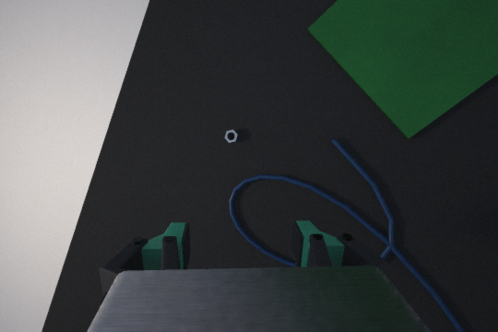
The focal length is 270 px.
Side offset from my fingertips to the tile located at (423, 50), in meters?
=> 0.12 meters to the right.
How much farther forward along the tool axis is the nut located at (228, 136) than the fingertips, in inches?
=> 3 inches.
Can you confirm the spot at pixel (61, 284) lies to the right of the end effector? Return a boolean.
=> False
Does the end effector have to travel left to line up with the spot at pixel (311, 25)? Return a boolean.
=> False
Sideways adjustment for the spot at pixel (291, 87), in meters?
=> 0.04 meters to the right.
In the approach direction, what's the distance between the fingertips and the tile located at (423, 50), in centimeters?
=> 5 centimeters.
